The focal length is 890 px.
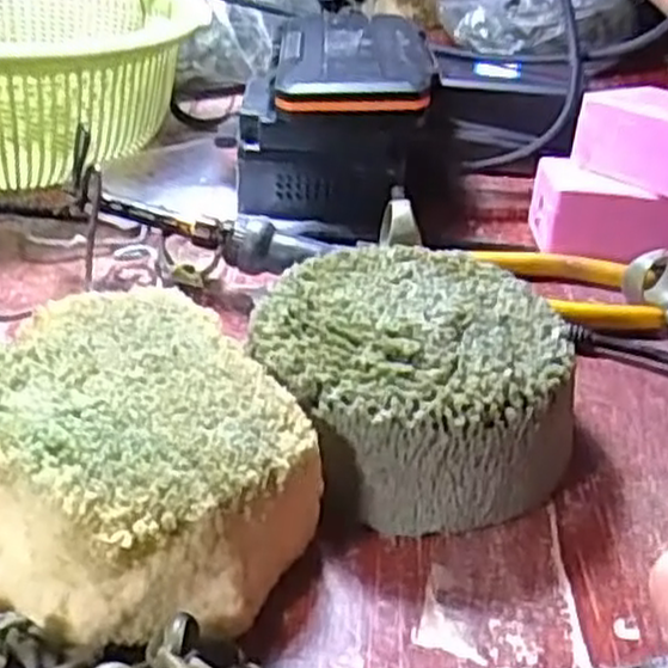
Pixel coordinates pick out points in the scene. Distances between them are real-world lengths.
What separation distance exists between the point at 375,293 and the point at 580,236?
146mm

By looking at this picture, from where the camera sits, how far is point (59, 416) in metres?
0.239

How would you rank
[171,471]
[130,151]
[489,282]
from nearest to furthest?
[171,471] < [489,282] < [130,151]

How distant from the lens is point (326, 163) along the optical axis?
0.412 meters

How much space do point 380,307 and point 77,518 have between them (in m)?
0.118

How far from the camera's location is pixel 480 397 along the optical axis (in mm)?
254

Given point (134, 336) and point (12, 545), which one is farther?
point (134, 336)

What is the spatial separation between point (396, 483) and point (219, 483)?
0.188 ft

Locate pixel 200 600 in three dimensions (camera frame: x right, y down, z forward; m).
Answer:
(-0.034, 0.068, 0.225)

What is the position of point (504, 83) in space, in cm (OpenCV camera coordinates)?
(9.0, -13.2, 47.4)

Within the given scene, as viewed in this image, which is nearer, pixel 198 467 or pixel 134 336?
pixel 198 467

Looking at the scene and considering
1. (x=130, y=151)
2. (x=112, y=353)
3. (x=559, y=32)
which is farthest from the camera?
(x=559, y=32)

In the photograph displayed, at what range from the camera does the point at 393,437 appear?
0.825 ft

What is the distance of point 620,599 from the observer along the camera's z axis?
0.250 meters

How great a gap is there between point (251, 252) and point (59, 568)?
6.65 inches

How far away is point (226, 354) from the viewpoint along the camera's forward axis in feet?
0.872

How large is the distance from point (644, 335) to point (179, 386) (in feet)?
0.659

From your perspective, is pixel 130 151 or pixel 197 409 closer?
pixel 197 409

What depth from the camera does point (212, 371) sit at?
259 millimetres

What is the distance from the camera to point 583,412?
320 mm

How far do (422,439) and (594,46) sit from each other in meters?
0.468

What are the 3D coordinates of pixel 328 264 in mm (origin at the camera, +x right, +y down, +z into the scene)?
(-2, -24, 310)

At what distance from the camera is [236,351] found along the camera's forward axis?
269 mm
